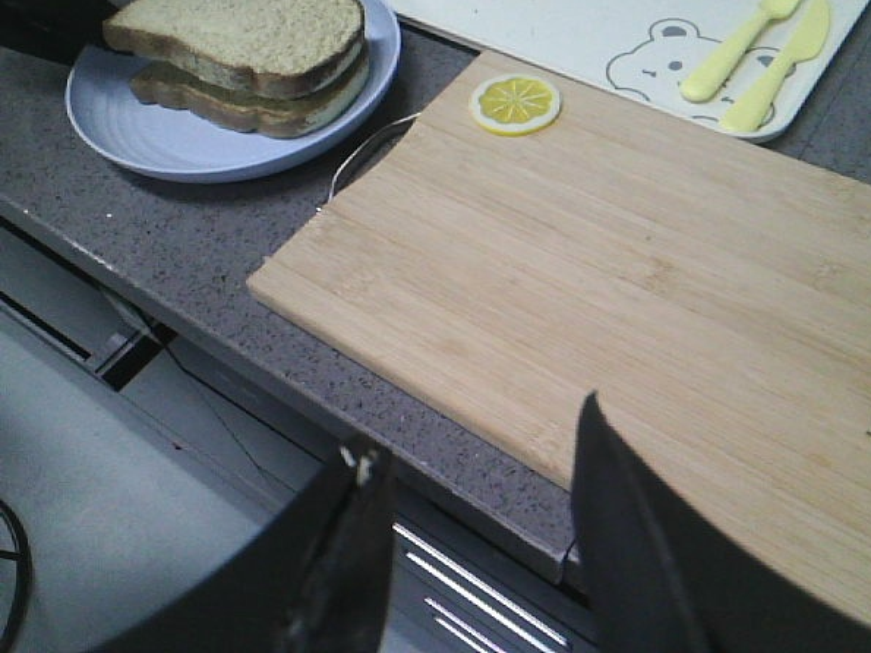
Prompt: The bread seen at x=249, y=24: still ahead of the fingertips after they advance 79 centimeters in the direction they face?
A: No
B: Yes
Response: A: No

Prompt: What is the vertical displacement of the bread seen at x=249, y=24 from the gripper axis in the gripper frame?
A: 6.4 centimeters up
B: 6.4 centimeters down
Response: A: 6.4 centimeters up

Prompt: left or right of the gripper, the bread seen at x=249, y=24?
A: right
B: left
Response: B: left

